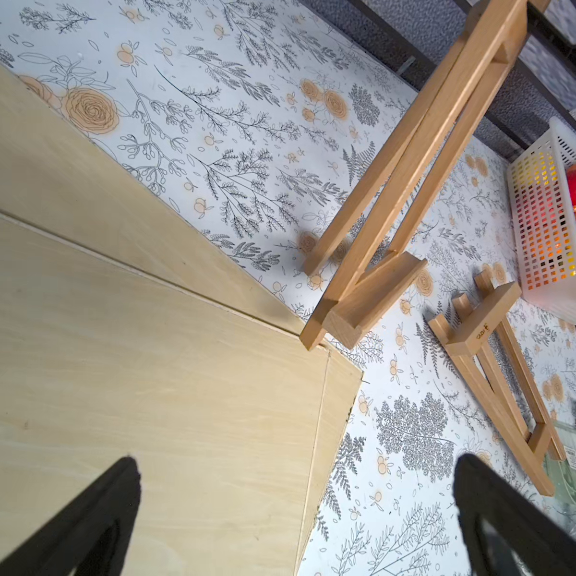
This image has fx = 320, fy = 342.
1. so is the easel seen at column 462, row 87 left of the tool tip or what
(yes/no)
No.
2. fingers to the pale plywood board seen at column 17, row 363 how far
Roughly 7.7 inches.
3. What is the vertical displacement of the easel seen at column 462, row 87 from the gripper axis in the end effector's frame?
4.0 inches up.
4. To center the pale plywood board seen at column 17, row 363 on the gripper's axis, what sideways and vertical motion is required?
6.6 inches left, 1.6 inches down.
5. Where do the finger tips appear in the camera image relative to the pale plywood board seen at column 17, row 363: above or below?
Below.
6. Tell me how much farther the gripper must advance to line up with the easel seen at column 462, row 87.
Roughly 6.7 inches.
